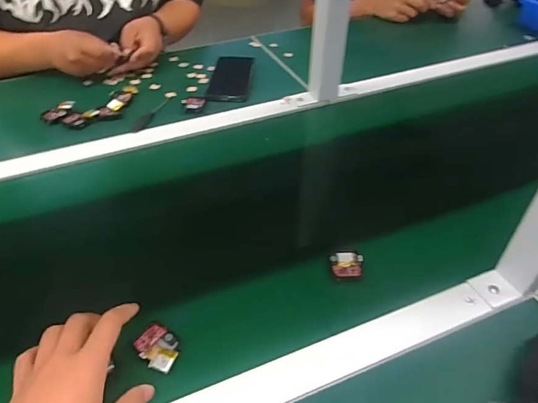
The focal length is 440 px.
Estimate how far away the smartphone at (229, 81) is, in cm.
84.2
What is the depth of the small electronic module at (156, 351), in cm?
42.6
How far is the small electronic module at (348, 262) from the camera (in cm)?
50.7
